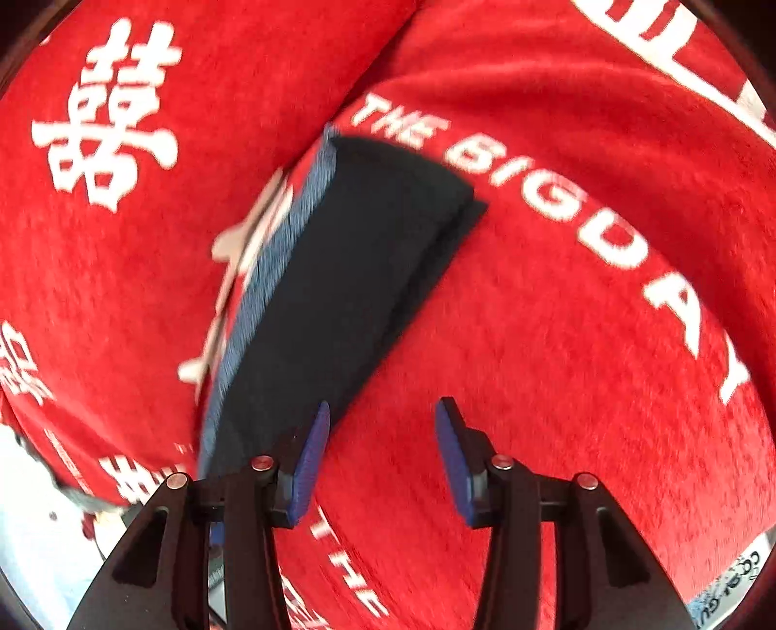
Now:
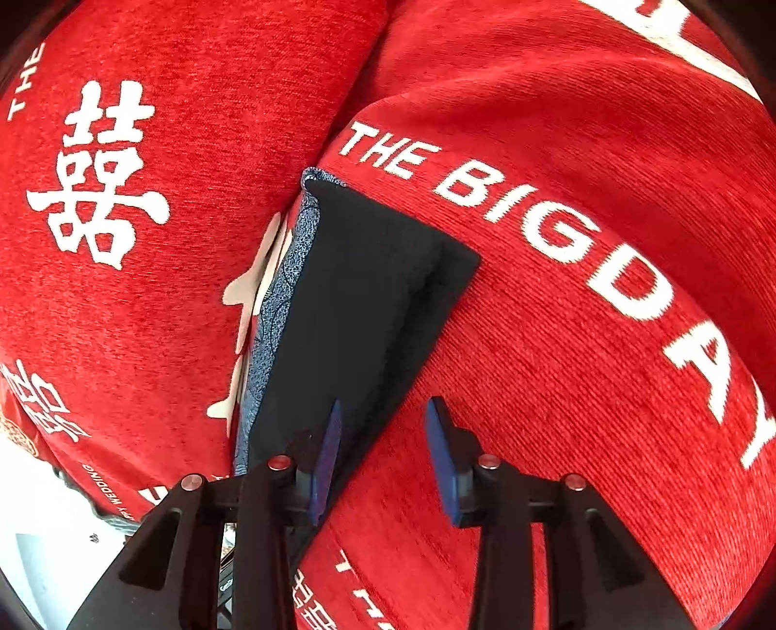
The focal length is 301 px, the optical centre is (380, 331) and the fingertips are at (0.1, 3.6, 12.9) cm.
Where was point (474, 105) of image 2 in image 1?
[487, 91]
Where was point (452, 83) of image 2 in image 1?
[469, 71]
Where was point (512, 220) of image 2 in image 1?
[514, 183]
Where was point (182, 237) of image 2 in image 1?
[184, 181]
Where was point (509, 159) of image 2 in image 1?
[513, 137]
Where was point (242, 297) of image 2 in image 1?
[230, 251]
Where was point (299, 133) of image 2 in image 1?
[318, 97]
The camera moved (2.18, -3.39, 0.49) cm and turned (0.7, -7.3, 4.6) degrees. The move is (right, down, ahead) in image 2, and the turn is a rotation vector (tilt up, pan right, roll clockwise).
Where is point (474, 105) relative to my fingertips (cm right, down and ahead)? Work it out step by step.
In image 1: (487, 91)
Lens distortion: too large to triangulate
Depth: about 13.4 cm
Right of the camera: about 5.6 cm
Down from the camera: about -13.4 cm
Offset = (right, down, depth) - fingertips = (5.6, -13.4, 13.4) - (0.1, 3.6, 12.9) = (5.5, -17.0, 0.5) cm
If I closed now, would that point be between the fingertips? no
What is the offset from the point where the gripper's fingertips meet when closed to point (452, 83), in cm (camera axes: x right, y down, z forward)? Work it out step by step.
In image 1: (469, 71)
Lens distortion: too large to triangulate
Depth: about 13.6 cm
Right of the camera: about 4.5 cm
Down from the camera: about -15.5 cm
Offset = (right, down, depth) - fingertips = (4.5, -15.5, 13.6) - (0.1, 3.6, 12.9) = (4.4, -19.1, 0.7) cm
If I closed now, would that point be between the fingertips? no
